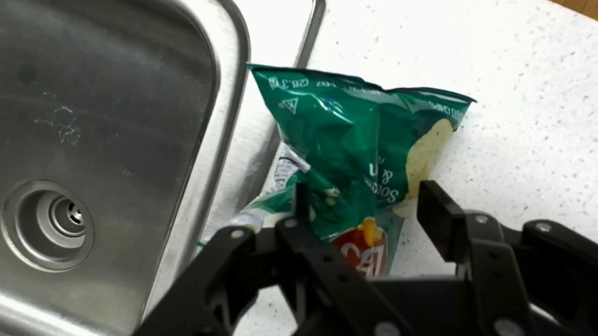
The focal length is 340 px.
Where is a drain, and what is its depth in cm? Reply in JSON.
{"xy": [46, 224], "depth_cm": 43.7}
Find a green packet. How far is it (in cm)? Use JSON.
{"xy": [366, 133], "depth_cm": 14.2}
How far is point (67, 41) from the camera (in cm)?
35.0
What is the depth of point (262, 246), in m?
0.119
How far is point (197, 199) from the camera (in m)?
0.238
